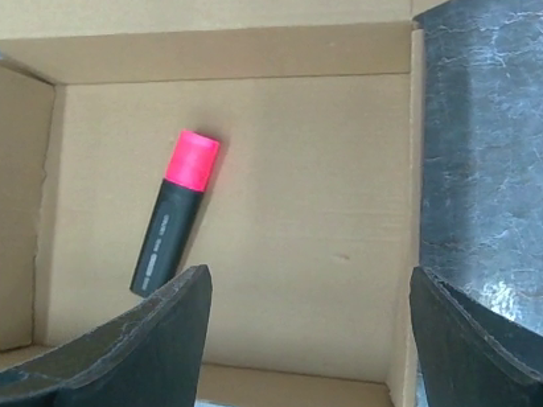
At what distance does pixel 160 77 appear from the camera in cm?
33.6

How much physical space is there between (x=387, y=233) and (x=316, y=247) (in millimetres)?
42

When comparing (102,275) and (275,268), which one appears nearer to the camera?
(275,268)

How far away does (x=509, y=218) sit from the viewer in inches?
10.68

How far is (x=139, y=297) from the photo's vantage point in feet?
1.099

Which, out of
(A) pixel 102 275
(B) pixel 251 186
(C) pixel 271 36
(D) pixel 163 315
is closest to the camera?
(D) pixel 163 315

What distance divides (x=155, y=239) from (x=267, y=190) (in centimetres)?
7.3

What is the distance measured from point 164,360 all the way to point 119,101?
27.6 centimetres

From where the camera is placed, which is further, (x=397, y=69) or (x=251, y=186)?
(x=251, y=186)

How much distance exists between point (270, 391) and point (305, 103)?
0.166 metres

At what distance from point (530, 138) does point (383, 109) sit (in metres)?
0.082

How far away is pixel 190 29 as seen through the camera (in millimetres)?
272

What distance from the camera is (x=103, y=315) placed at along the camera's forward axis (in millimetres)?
343

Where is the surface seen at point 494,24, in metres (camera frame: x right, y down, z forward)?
(0.126, -0.101, 0.281)

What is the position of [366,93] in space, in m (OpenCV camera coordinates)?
(0.056, -0.065, 0.300)

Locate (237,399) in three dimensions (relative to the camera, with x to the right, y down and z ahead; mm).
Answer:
(-17, 101, 268)

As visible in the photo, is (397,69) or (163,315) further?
(397,69)

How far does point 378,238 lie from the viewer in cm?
29.1

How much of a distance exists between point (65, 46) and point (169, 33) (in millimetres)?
71

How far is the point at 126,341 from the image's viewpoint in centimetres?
9.4

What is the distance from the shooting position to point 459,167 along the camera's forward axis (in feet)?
0.924

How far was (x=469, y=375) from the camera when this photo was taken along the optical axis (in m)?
0.090

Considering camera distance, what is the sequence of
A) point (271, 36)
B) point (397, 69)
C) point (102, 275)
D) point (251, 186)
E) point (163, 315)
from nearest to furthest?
point (163, 315) < point (271, 36) < point (397, 69) < point (251, 186) < point (102, 275)
